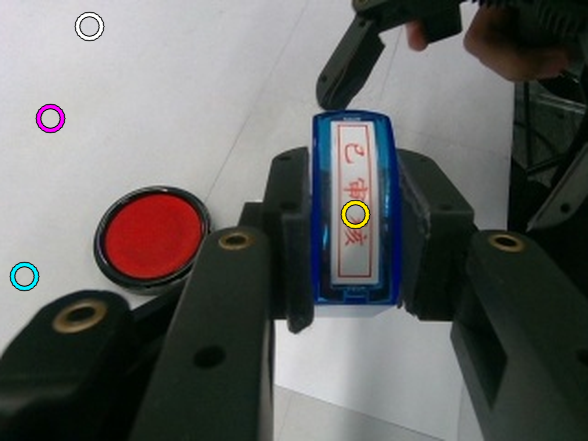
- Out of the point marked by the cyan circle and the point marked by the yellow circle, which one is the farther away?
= point marked by the cyan circle
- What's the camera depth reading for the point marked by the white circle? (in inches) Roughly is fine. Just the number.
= 14
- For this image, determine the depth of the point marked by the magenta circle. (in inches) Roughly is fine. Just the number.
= 12
